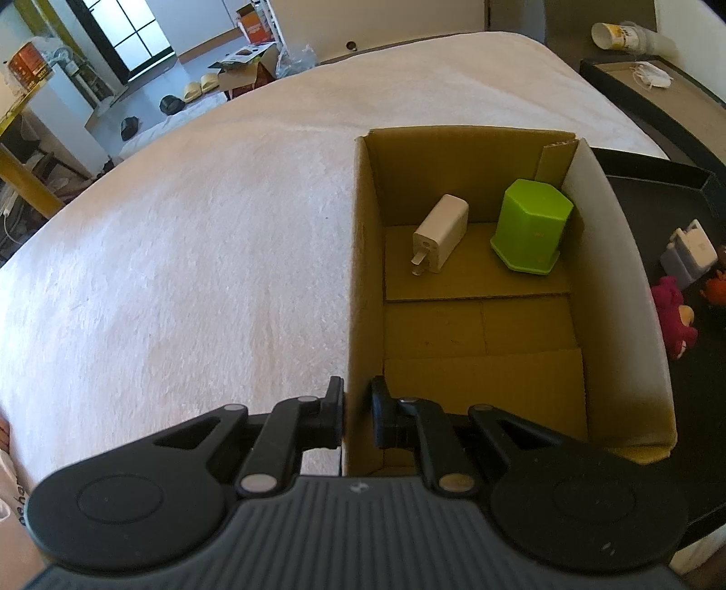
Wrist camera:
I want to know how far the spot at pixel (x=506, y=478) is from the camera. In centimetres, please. 5.5 centimetres
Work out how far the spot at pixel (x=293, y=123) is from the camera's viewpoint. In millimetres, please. 358 millimetres
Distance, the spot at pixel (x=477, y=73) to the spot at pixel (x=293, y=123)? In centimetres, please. 24.1 centimetres
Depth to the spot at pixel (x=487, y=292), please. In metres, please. 0.215 metres
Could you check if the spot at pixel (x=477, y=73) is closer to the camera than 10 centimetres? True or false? False
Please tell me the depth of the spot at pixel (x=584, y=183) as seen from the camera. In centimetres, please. 16.4 centimetres
